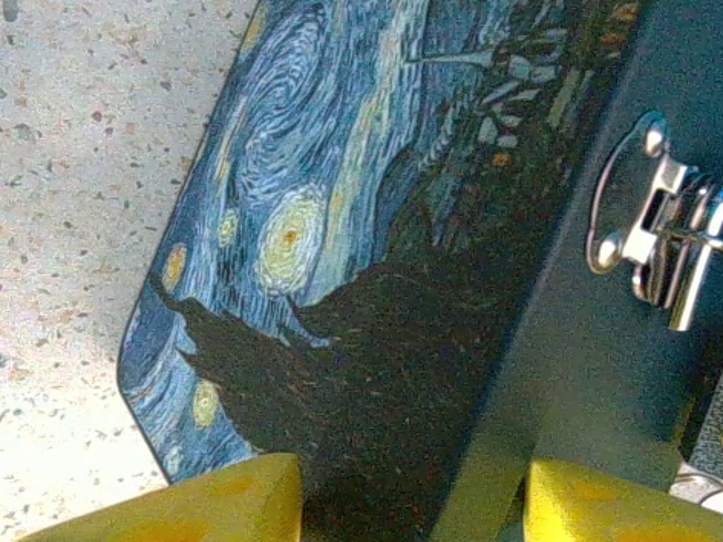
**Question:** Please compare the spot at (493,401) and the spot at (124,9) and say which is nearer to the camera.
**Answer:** the spot at (493,401)

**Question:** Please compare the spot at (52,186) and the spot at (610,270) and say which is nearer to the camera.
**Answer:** the spot at (610,270)

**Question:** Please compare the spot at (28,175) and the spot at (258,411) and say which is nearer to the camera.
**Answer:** the spot at (258,411)

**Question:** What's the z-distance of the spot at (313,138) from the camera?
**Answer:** approximately 0.122 m

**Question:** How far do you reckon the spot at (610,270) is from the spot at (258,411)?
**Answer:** approximately 0.068 m

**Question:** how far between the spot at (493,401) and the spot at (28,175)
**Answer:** approximately 0.136 m

